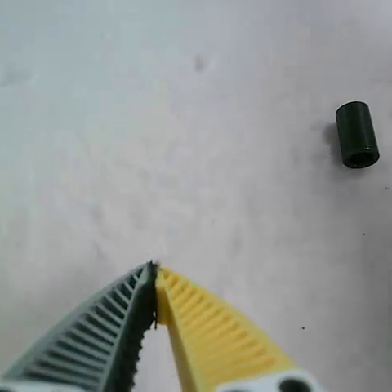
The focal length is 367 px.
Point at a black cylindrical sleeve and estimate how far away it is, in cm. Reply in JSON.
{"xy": [357, 135], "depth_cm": 19.8}
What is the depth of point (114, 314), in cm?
9.8
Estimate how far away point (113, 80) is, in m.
0.27
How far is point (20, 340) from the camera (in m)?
0.18
